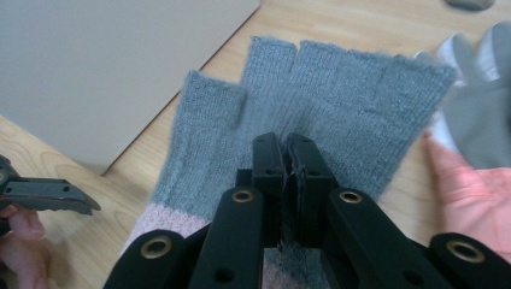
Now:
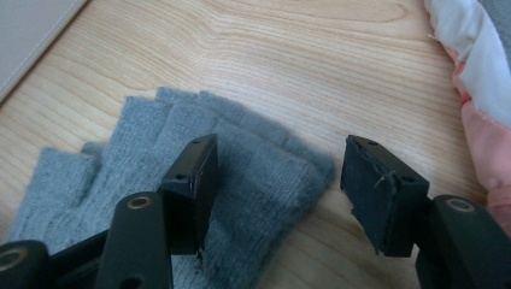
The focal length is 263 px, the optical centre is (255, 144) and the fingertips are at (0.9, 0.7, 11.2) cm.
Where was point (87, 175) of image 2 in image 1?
[239, 160]
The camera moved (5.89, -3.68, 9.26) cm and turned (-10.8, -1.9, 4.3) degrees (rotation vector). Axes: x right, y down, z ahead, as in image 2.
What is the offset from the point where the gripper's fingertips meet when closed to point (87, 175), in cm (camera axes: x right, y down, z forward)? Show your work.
Match in image 1: (239, 160)
Lens distortion: small
With the camera's turn undone = (239, 160) rotated by (10.8, 1.9, -4.3) degrees = (247, 111)
Shift in x = 247 - 87 = 160 px
Pixels from centre = 247 - 255 = -8 px
Depth = (focal length · move right - pixels from centre · move ahead) / shift = (263 · 5.89 - (-8) · 9.26) / 160 = (1549.07 - (-74.08)) / 160 = 1623.15 / 160 = 10.1 cm
Right of the camera = (x - centre x) · depth / focal length = (87 - 255) · 10.1 / 263 = -6.5 cm
Down from the camera = (y - centre y) · depth / focal length = (175 - 144) · 10.1 / 263 = 1.2 cm
Offset = (right, down, depth) - fingertips = (-6.5, 1.2, 10.1) - (0.9, 0.7, 11.2) = (-7.4, 0.5, -1.1) cm
Between the fingers? no
